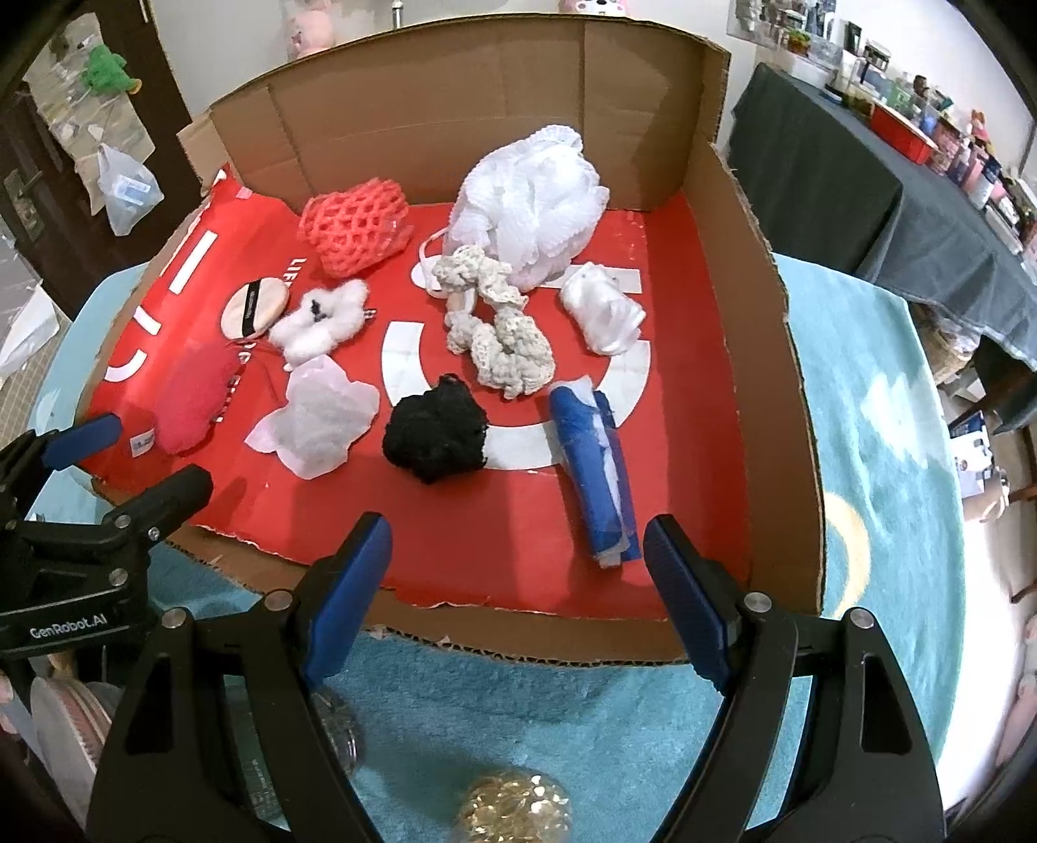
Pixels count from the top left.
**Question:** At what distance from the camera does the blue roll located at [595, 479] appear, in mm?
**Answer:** Around 145 millimetres.

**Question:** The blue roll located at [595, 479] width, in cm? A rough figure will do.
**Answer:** Roughly 2 centimetres.

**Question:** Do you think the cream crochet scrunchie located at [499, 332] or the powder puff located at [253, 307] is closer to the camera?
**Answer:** The cream crochet scrunchie is closer to the camera.

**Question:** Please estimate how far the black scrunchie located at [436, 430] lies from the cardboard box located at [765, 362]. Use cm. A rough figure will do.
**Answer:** Straight line: 12 centimetres.

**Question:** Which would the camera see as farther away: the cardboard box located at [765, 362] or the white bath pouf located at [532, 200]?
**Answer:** That would be the white bath pouf.

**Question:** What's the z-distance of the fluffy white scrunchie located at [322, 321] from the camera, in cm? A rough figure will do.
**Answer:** Close to 19 centimetres.

